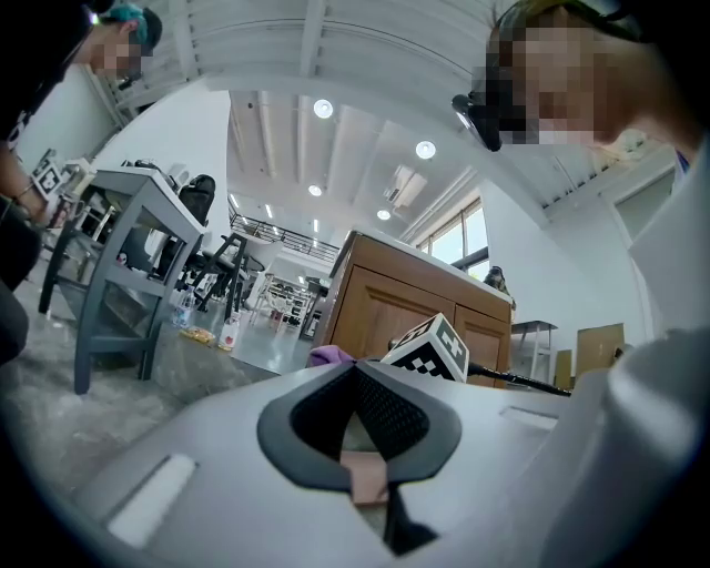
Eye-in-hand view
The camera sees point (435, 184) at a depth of 4.9 m.
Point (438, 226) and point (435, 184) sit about 1.6 m from each other.
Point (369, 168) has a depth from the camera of 5.4 m.
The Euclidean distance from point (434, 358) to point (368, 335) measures 0.2 m.
